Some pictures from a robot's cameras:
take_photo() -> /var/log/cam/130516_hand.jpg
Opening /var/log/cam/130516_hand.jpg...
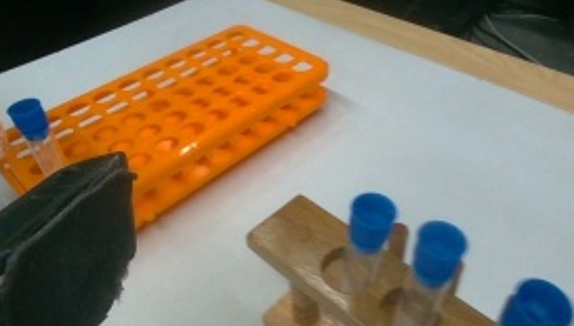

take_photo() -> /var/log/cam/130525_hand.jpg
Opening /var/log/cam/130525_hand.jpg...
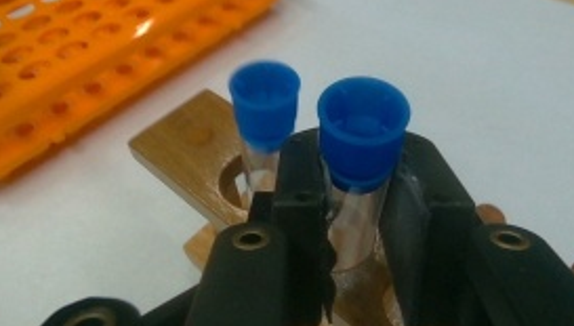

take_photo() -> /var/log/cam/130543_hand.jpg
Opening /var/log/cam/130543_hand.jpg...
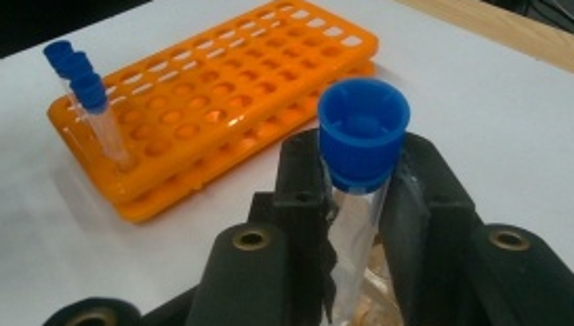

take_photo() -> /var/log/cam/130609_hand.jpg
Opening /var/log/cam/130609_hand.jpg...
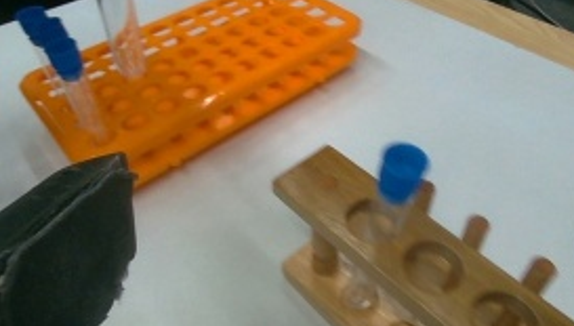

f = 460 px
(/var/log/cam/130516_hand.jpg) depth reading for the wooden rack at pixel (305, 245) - 19.9 cm
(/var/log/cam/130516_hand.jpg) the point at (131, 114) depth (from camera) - 35.0 cm
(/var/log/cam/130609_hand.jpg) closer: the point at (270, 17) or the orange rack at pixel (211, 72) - The orange rack at pixel (211, 72)
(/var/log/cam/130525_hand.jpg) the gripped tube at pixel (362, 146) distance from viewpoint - 6.6 cm
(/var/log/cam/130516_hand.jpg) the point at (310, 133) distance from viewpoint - 39.0 cm
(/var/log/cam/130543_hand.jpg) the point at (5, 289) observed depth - 30.1 cm
